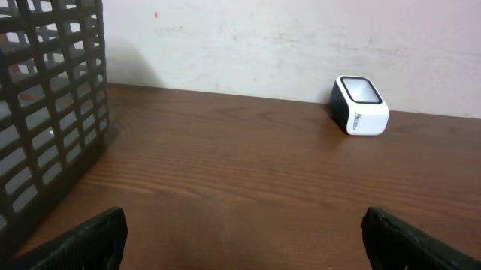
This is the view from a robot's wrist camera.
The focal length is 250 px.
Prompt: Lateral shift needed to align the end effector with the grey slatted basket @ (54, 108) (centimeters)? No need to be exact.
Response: left 19

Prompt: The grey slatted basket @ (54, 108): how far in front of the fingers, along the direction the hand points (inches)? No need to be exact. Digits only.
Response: 6

